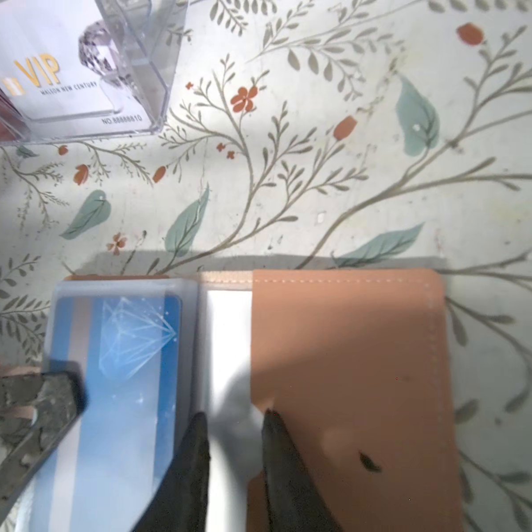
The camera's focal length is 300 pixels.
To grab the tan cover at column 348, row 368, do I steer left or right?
Right
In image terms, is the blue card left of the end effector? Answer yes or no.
Yes
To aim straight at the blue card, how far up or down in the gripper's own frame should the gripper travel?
1.0 centimetres up
